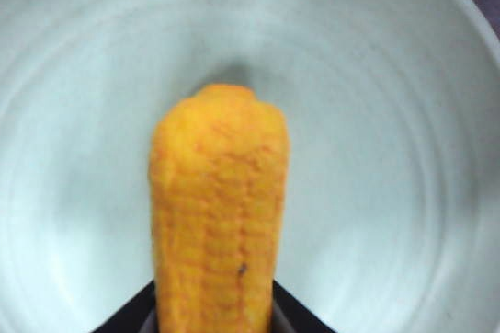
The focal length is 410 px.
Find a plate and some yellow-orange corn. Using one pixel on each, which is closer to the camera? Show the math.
Plate: at (45, 86), depth: about 12.3 cm
Yellow-orange corn: at (221, 145), depth: about 9.5 cm
Comparison: 9.5 < 12.3
Closer: yellow-orange corn
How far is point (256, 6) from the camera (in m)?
0.12
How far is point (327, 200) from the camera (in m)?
0.14
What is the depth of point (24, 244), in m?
0.14
